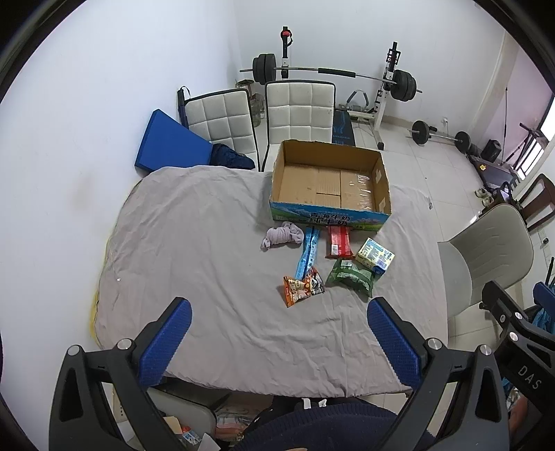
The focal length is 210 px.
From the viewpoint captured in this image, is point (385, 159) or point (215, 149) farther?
point (385, 159)

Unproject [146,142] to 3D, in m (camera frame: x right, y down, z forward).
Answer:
(-0.550, -0.382, 0.681)

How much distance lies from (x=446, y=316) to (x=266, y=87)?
127.5 cm

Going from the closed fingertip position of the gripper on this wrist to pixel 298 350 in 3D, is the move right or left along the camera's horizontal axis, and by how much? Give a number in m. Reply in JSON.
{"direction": "right", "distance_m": 0.042}

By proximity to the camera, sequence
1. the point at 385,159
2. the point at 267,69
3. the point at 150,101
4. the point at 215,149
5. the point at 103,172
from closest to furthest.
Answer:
the point at 103,172, the point at 150,101, the point at 215,149, the point at 267,69, the point at 385,159

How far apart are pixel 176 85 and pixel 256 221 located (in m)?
0.905

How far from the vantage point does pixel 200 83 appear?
1027 mm

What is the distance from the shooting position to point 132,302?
0.485 meters

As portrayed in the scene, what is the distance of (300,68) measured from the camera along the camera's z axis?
1.428m

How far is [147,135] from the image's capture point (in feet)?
2.223

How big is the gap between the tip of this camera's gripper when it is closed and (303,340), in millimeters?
410

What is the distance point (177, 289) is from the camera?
1.709 feet

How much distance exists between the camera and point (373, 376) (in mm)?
416

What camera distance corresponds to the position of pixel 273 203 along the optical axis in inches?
21.25

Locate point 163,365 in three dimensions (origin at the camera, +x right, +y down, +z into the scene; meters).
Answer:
(-0.059, 0.065, 0.080)

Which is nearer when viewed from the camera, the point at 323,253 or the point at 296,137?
the point at 323,253

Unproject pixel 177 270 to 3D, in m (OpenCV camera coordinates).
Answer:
(-0.293, 0.097, 0.546)

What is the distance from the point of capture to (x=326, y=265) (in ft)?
1.858

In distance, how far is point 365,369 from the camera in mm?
428

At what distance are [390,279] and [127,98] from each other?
111.2 centimetres

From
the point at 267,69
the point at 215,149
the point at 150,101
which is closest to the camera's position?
the point at 150,101

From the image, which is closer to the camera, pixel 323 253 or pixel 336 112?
pixel 323 253

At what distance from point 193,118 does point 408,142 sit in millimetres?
2137

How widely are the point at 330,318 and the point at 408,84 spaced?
1908 millimetres

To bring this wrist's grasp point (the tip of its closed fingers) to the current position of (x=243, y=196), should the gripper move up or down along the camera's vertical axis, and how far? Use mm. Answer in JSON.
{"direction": "up", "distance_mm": 162}

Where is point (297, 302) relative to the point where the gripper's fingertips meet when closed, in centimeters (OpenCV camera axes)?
(4.3, 13.4, 38.8)

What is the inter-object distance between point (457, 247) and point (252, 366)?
113.5 cm
